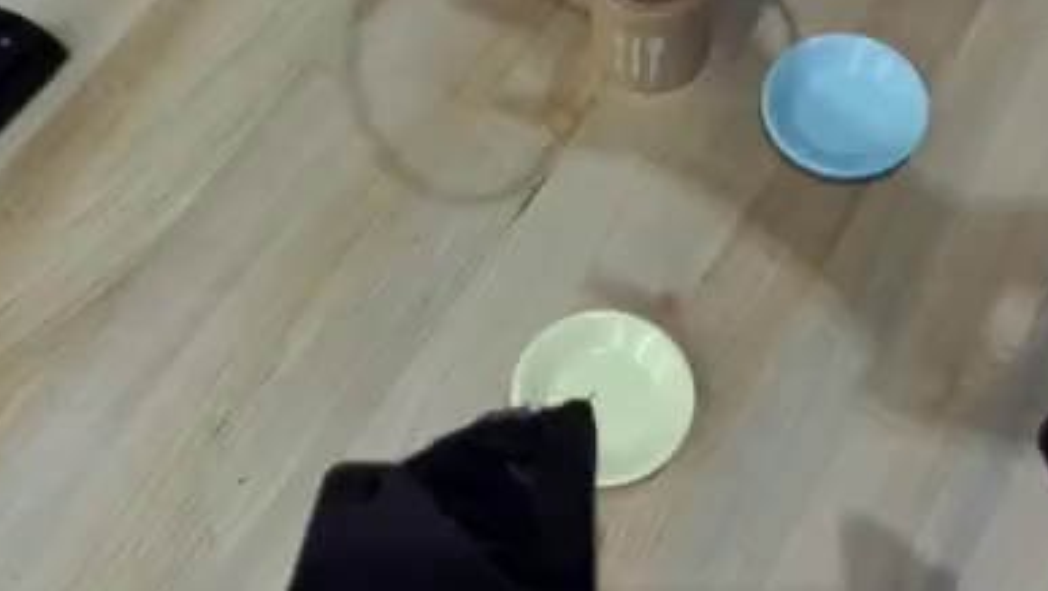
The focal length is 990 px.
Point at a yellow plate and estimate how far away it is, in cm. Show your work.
Position in the image: (602, 356)
Opposite edges: (547, 329), (676, 450)
Apparent size = sqrt((676 - 547)**2 + (450 - 329)**2) = 177 px
Physical size ~ 7.8 cm
Depth = focal length * physical size / apparent size = 990 * 7.8 / 177 = 43.6 cm
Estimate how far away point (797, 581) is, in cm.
40.9
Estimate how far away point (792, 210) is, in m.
0.465
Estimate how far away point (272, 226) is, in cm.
46.6
